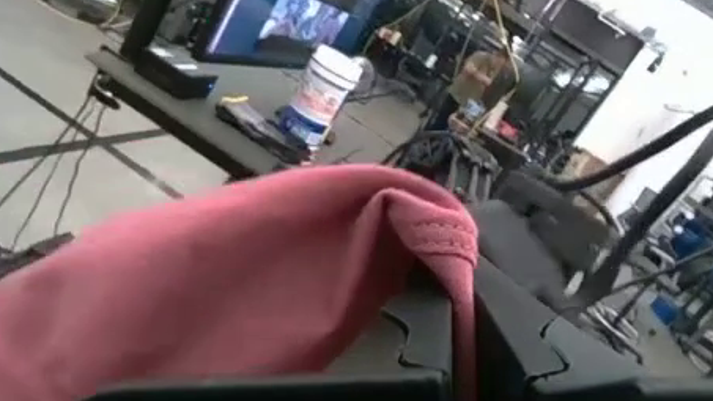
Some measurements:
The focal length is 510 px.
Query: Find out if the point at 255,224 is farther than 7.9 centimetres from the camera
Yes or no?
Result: yes
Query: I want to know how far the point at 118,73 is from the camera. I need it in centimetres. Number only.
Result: 100.0
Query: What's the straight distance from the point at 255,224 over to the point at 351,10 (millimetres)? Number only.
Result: 1282
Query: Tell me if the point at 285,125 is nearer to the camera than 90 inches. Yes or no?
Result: yes
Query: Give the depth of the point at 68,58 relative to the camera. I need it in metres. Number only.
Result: 3.402
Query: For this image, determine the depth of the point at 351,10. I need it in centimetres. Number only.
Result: 129.4
